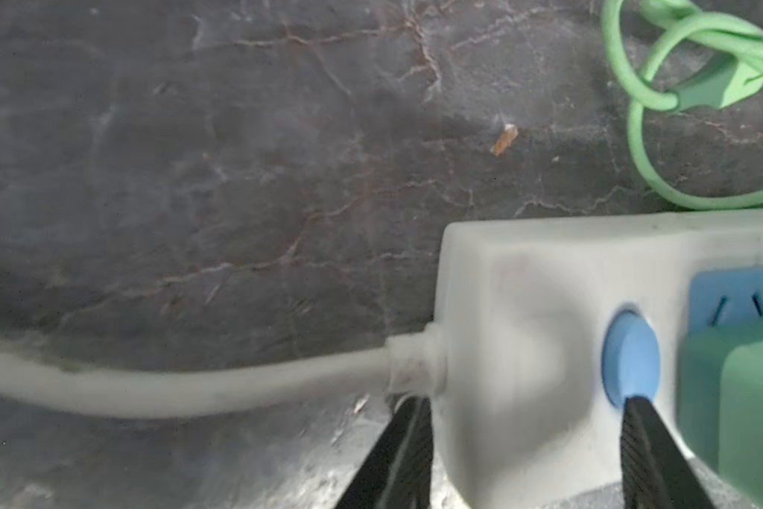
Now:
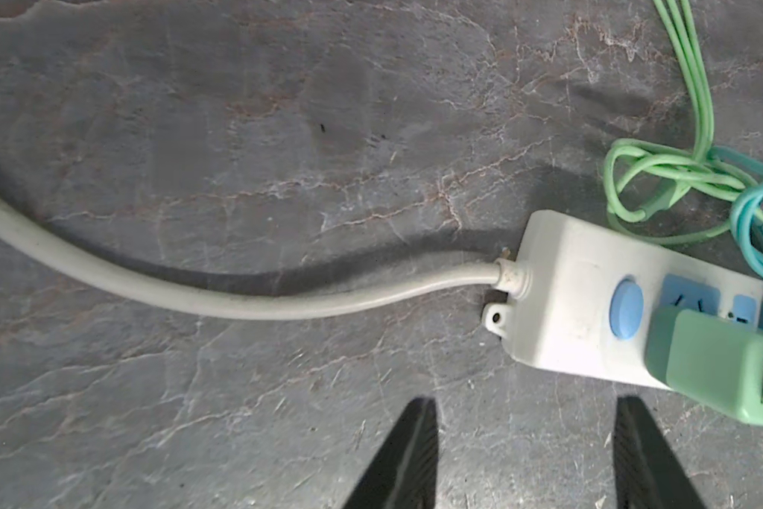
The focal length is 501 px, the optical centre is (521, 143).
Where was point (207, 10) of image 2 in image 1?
out of view
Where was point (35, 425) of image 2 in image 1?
out of view
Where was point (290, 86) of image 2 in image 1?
out of view
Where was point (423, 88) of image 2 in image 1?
out of view
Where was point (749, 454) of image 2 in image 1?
out of view
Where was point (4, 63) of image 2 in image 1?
out of view
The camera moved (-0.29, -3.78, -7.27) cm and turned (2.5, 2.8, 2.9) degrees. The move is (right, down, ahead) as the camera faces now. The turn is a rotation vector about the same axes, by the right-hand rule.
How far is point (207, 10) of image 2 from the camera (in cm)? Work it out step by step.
In image 1: out of view, so can't triangulate
Depth by eye ≈ 15.7 cm
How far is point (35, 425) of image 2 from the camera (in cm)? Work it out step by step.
In image 1: out of view, so can't triangulate
Depth by eye ≈ 13.3 cm
